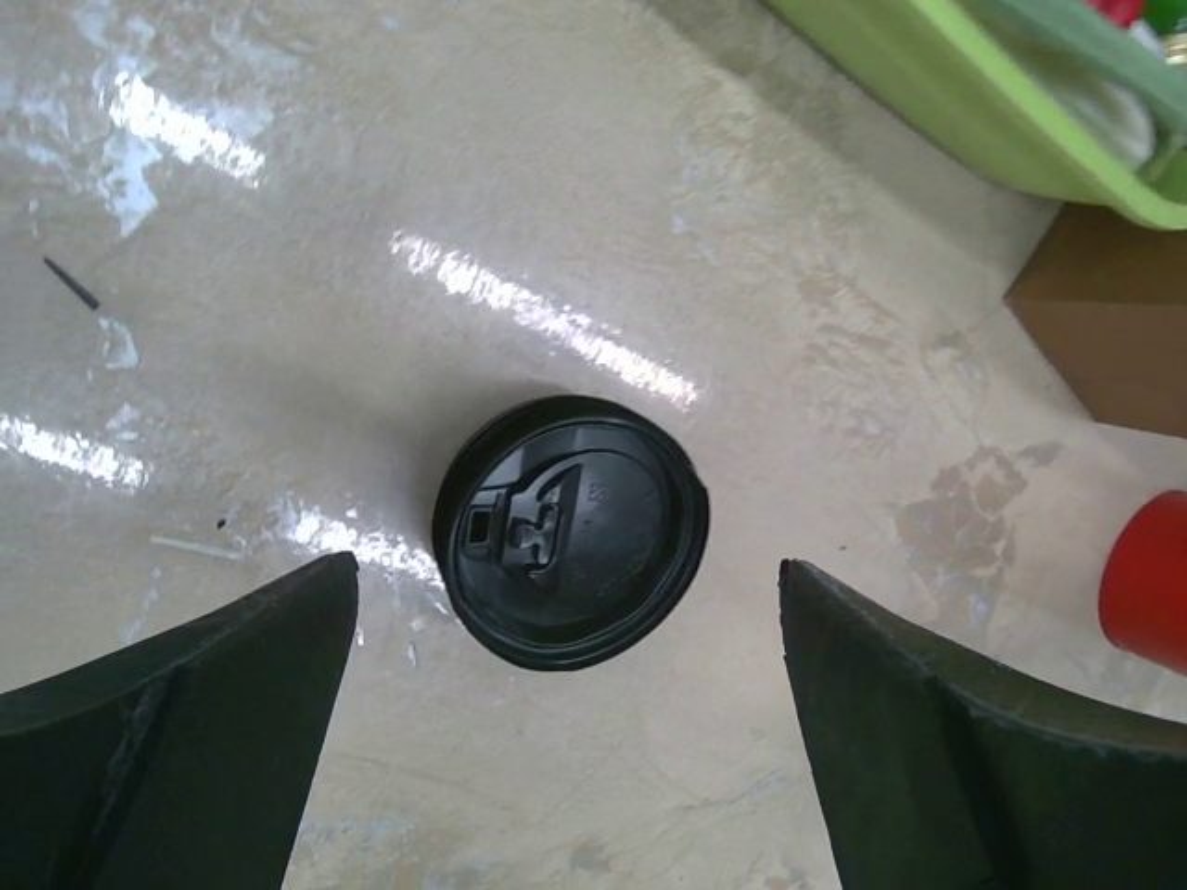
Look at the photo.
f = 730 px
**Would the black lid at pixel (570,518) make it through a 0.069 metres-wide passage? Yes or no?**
no

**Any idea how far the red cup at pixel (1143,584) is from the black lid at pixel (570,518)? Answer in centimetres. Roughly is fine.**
Just about 36 centimetres.

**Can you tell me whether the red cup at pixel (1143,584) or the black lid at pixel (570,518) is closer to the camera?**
The black lid, I think.

